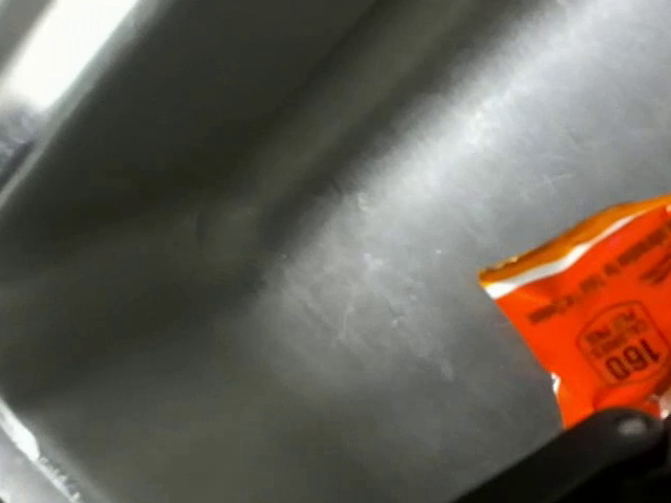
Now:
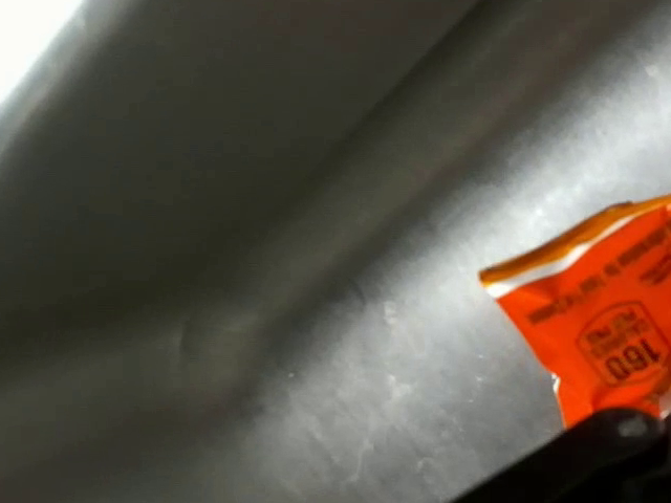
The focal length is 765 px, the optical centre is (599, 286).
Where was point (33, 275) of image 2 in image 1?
[104, 168]
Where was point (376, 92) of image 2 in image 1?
[347, 22]
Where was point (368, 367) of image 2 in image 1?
[348, 247]
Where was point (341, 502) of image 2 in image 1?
[332, 355]
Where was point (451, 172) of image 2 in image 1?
[407, 85]
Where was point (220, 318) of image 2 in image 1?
[224, 210]
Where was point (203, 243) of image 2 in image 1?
[215, 146]
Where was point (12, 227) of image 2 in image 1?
[98, 131]
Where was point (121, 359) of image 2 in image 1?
[152, 242]
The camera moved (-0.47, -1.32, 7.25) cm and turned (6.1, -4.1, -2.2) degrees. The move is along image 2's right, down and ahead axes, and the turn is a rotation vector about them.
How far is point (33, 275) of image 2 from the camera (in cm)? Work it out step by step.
Match in image 1: (104, 168)
Lens distortion: small
Corrected for the turn = (104, 168) rotated by (-6.1, 4.1, 2.2) degrees = (186, 237)
Disparity in x = 186 - 33 = 153 px
Pixels from centre = 186 - 599 = -413 px
Depth = (focal length * move right - pixels from centre * move ahead) / disparity = (765 * (-0.47) - (-413) * 7.25) / 153 = (-359.55 - (-2994.25)) / 153 = 2634.7 / 153 = 17.2 cm
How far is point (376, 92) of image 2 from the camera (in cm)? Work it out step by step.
Match in image 1: (347, 22)
Lens distortion: small
Corrected for the turn = (347, 22) rotated by (-6.1, 4.1, 2.2) degrees = (421, 107)
Disparity in x = 421 - 376 = 45 px
Pixels from centre = 421 - 599 = -178 px
Depth = (focal length * move right - pixels from centre * move ahead) / disparity = (765 * (-0.47) - (-178) * 7.25) / 45 = (-359.55 - (-1290.5)) / 45 = 930.95 / 45 = 20.7 cm
